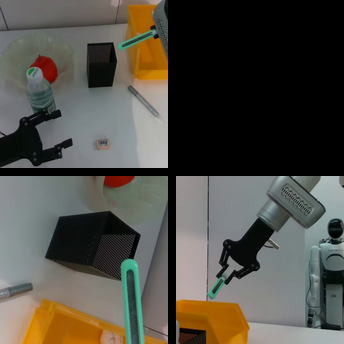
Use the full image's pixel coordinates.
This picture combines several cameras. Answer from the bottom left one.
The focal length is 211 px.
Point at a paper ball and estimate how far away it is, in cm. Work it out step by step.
Pixel: (110, 338)
Edge pixels: (100, 337), (122, 337)
Span in pixels = 122 - 100 = 22 px
True span ≈ 4.1 cm
Depth = focal length · true span / span in pixels = 211 · 4.1 / 22 = 39.3 cm
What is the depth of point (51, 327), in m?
0.343
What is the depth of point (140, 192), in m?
0.435
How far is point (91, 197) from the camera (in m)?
0.377
